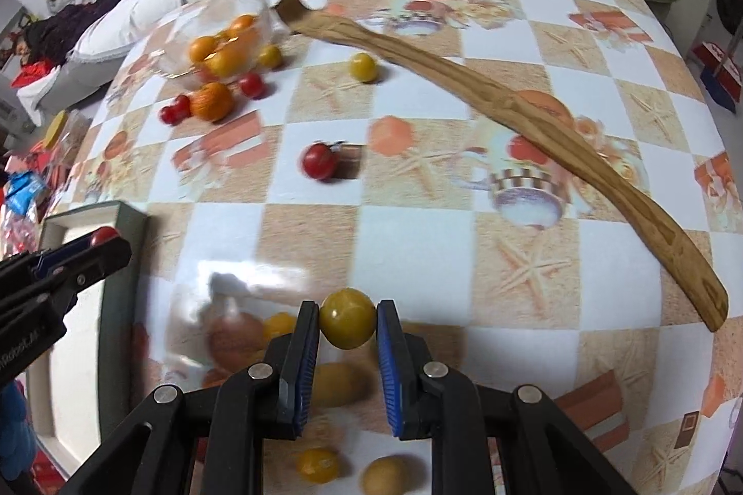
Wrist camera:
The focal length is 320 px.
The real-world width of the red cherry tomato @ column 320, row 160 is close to 22mm.
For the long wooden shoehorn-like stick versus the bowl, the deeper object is the bowl.
